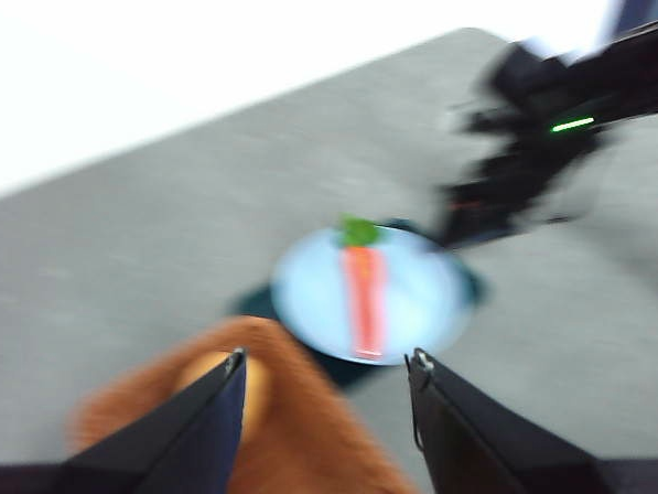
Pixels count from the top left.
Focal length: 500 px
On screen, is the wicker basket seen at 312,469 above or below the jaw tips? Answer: Below
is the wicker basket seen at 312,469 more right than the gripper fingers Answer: No
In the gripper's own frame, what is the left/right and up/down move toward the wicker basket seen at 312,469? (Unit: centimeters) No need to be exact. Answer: Left 1 centimeter, down 25 centimeters
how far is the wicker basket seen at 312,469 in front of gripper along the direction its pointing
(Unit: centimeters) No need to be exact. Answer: 24 centimeters
